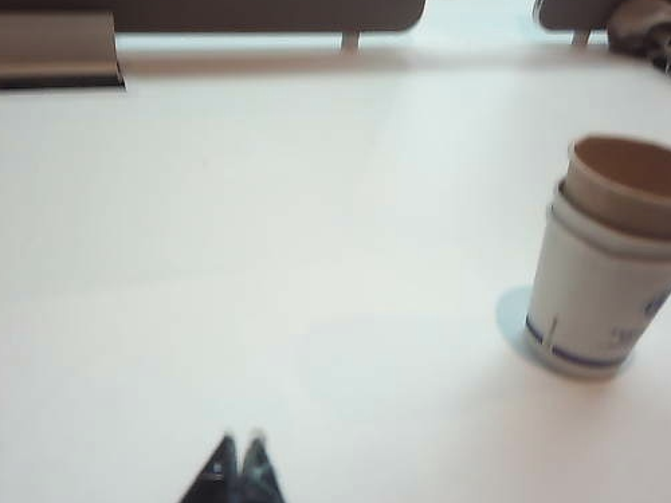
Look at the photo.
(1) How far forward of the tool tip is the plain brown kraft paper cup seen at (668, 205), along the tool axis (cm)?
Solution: Around 16.8 cm.
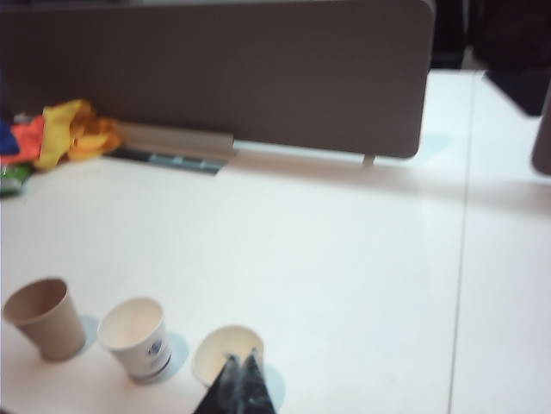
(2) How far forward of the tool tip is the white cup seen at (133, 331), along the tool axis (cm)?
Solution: Around 25.1 cm.
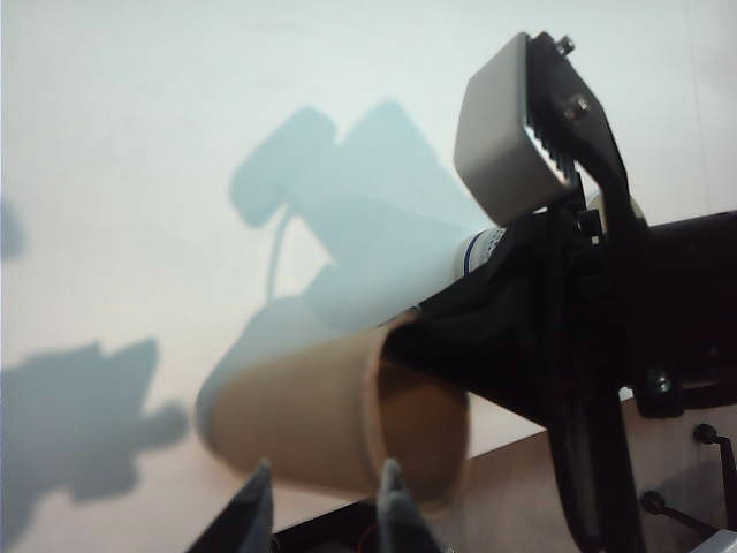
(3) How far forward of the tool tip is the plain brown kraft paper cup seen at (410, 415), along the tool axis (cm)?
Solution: Around 9.5 cm.
